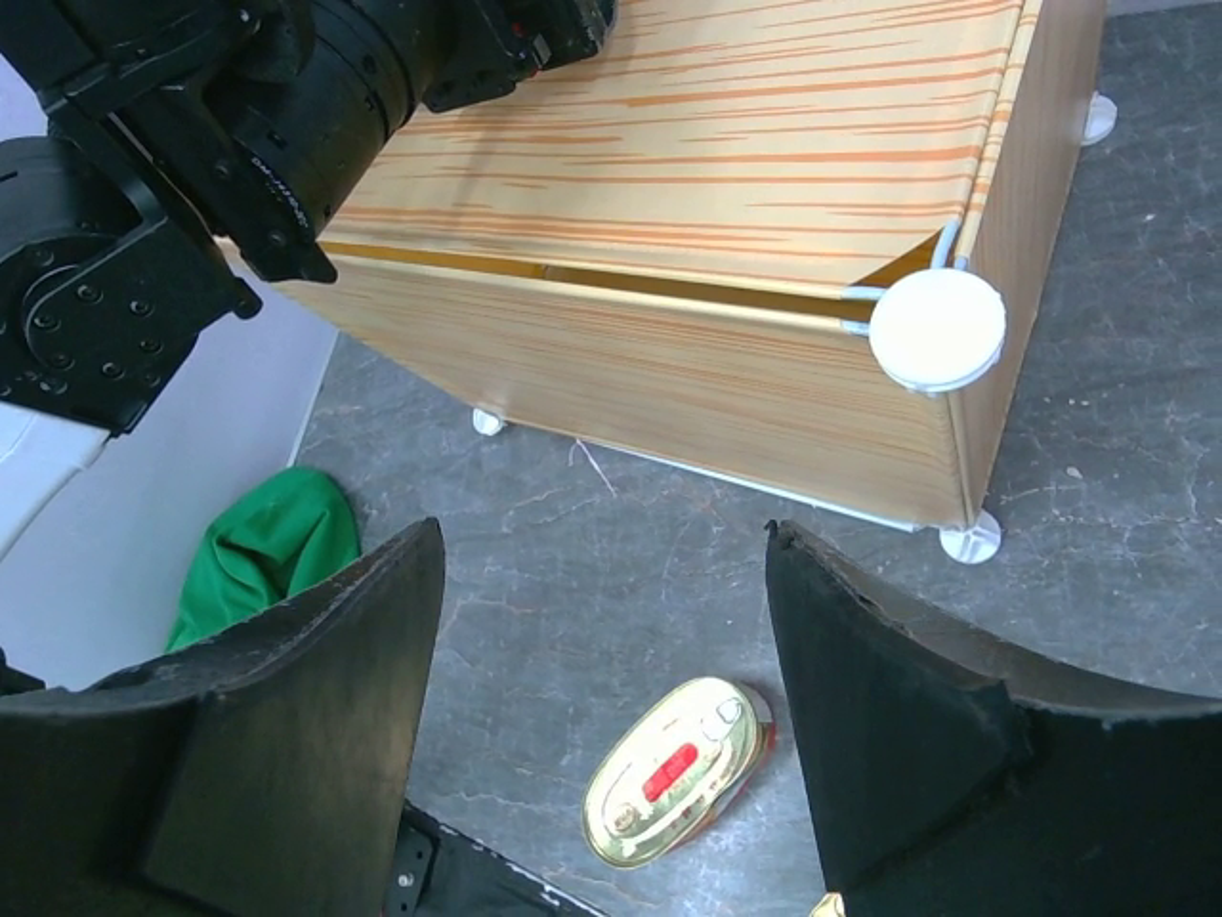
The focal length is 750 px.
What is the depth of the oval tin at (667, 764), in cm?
46.9
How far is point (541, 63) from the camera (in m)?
0.292
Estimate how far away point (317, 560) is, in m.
0.693
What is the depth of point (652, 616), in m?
0.564
